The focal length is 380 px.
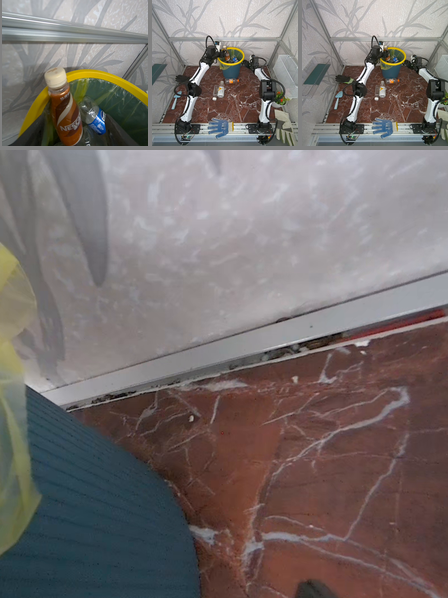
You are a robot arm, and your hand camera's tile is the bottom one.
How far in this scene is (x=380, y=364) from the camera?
0.905 ft

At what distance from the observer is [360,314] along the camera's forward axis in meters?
0.309

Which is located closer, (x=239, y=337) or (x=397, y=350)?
(x=397, y=350)

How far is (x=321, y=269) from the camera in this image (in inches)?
11.63

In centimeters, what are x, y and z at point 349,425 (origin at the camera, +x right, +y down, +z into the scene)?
(7.2, 3.1, 26.7)

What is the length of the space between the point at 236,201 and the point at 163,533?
7.55 inches

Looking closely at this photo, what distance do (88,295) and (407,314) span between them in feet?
0.727

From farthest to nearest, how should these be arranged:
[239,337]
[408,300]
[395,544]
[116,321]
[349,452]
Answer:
[239,337]
[116,321]
[408,300]
[349,452]
[395,544]

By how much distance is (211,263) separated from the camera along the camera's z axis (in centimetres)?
27.6

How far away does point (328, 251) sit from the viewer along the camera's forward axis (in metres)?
0.281

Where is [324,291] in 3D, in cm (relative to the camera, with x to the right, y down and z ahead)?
(6.8, -5.7, 31.5)

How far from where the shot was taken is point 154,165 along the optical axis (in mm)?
208

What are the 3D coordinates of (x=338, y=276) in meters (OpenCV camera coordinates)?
(0.075, -0.064, 0.304)

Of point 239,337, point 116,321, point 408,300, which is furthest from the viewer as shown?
point 239,337

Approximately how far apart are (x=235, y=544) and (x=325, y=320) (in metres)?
0.167

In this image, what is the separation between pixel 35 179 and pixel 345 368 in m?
0.224

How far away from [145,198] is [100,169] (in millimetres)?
31

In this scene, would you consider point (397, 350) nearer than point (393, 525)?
No

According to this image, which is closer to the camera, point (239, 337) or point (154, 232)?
point (154, 232)

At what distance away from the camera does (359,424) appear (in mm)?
266

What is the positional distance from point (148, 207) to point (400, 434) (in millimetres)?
194

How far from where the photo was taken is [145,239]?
0.249m

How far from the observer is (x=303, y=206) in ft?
0.815
